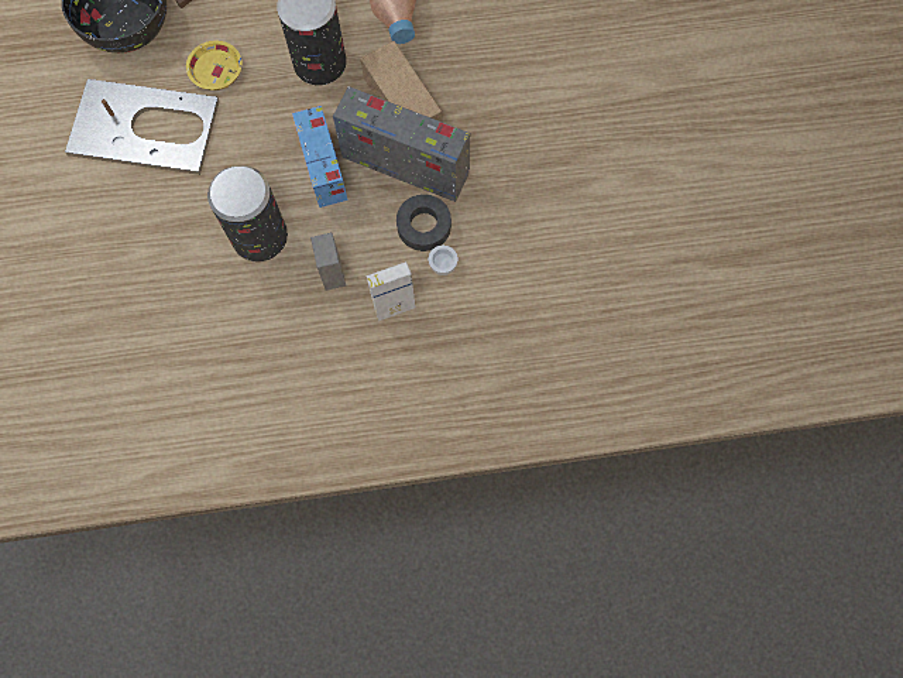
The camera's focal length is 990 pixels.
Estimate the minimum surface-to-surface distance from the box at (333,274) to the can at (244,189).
44 millimetres

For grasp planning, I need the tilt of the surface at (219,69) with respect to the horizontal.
0 degrees

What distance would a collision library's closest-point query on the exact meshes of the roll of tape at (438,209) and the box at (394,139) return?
11 millimetres

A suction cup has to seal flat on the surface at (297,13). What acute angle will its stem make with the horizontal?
90 degrees

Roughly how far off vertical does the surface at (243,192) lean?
90 degrees

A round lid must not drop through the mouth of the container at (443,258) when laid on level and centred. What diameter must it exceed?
25 millimetres

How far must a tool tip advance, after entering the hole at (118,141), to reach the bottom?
4 millimetres

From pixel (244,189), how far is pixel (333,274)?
134 millimetres

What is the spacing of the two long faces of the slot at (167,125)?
45 millimetres

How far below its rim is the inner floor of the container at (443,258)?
11 millimetres

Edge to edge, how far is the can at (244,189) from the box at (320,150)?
45 millimetres

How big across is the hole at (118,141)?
15 millimetres

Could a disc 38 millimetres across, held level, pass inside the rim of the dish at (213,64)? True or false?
True

